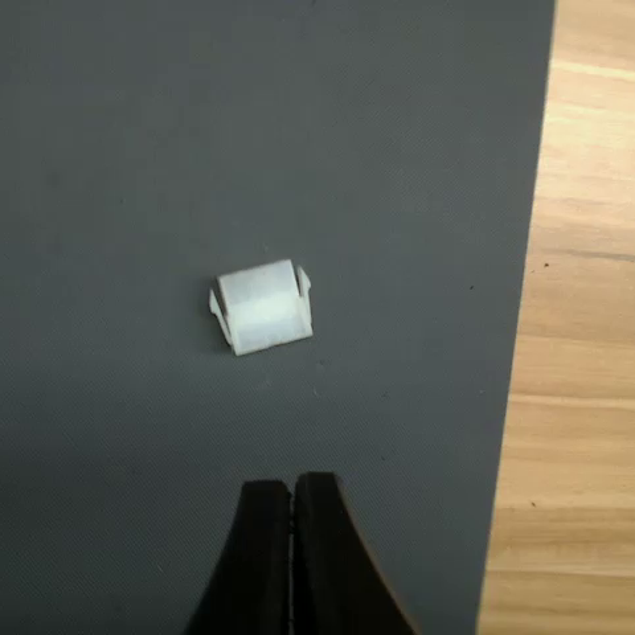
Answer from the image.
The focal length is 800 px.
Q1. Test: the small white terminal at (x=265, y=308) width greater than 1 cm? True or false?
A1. True

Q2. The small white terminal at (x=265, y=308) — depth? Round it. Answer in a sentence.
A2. From the lens, the small white terminal at (x=265, y=308) is about 24 cm away.

